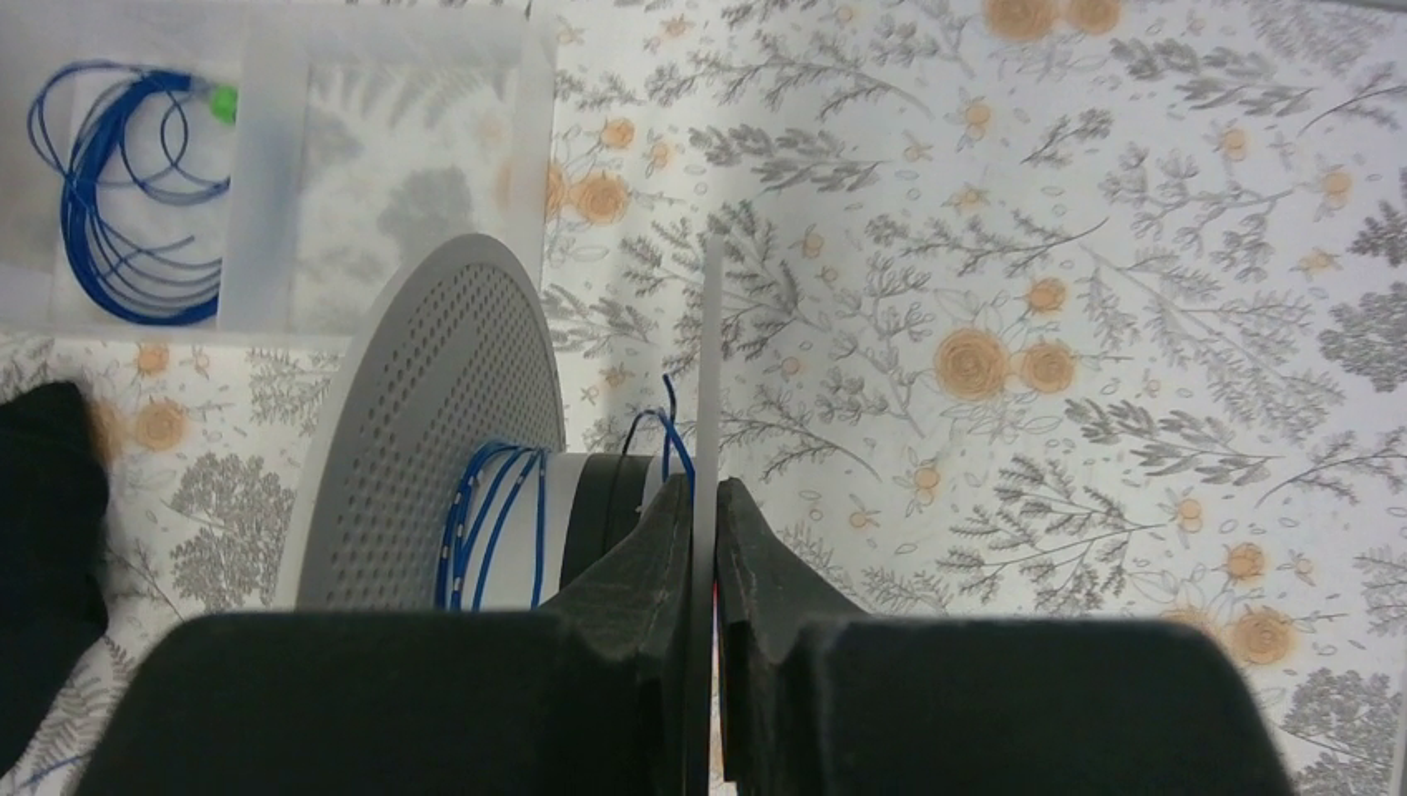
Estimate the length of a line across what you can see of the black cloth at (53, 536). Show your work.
Physical span ≈ 16.9 cm
Edge pixels: (53, 383), (53, 697)
Span in the image = 697 − 383 = 314 px
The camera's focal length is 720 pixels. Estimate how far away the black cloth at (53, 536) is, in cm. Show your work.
Depth = focal length × physical span ÷ span in the image = 720 × 16.9 ÷ 314 = 38.8 cm
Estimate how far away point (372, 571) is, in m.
0.135
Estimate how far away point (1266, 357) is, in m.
0.379
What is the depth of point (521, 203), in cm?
40.4
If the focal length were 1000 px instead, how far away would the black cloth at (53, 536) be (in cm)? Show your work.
Depth = focal length × physical span ÷ span in the image = 1000 × 16.9 ÷ 314 = 53.8 cm
